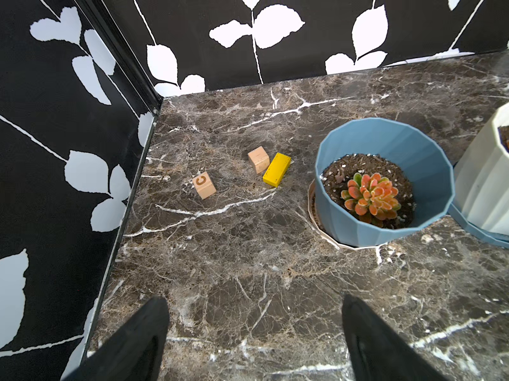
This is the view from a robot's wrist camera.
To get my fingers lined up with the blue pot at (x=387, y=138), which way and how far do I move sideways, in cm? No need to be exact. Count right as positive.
17
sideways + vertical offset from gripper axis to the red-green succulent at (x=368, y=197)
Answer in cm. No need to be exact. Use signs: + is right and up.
[13, -4]
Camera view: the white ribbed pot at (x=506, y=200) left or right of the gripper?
right
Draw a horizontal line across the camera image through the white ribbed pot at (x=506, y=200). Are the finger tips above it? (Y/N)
N
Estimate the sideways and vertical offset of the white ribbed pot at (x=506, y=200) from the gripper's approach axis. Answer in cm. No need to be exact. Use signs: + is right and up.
[28, -3]
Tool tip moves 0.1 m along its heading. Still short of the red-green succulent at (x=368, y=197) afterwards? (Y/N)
Y
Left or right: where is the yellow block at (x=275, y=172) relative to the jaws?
right
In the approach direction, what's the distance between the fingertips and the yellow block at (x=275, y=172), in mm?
288
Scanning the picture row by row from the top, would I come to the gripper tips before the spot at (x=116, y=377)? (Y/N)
Y
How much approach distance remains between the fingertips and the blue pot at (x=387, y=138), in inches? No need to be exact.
8
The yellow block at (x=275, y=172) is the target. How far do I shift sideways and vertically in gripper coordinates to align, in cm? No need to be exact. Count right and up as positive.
[4, -7]
